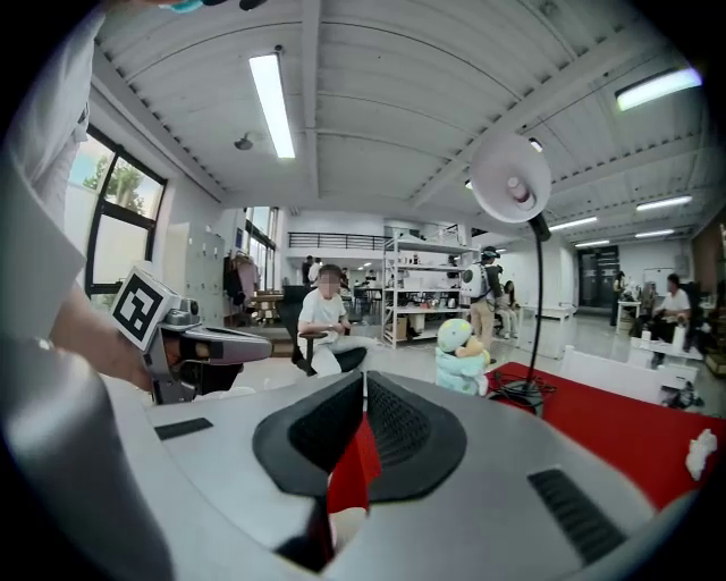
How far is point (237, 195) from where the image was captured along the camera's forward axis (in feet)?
8.521

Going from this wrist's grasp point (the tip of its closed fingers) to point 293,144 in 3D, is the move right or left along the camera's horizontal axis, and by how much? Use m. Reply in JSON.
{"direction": "left", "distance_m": 0.759}

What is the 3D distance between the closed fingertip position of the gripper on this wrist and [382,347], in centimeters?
292.1

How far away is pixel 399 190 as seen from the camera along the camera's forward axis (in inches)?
116.65

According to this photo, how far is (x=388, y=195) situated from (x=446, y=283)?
7.028ft

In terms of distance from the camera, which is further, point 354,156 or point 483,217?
point 483,217

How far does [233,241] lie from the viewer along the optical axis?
10.388 ft

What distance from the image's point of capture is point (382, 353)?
260.5 cm

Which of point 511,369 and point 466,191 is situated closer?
point 511,369

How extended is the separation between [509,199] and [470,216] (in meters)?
4.410

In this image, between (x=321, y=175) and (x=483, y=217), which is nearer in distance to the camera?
(x=321, y=175)

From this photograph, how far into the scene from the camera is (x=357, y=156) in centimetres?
204.8

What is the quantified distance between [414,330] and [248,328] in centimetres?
305.2

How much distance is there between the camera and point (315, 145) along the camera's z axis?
1619 millimetres

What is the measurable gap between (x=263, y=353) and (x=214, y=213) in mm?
3796

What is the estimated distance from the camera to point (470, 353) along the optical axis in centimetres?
22.2

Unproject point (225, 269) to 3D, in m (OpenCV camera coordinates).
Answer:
(-2.457, -0.326, 2.460)

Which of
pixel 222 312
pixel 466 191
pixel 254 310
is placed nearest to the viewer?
pixel 222 312

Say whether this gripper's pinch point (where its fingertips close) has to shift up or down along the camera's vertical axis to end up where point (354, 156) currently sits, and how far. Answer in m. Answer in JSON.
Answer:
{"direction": "up", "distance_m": 1.912}

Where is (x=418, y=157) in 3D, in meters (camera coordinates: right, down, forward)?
(0.725, -1.860, 2.021)

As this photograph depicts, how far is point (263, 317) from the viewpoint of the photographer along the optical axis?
3142mm

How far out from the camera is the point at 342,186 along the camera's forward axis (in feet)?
9.363

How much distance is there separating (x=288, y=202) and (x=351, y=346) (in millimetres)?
2822

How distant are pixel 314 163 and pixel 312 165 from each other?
0.043 metres

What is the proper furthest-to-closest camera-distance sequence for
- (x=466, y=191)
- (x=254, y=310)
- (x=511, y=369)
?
(x=254, y=310), (x=466, y=191), (x=511, y=369)

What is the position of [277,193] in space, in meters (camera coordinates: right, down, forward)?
(-1.675, -1.778, 2.749)

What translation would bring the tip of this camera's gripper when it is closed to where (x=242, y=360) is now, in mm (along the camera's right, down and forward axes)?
(-133, 28, 52)
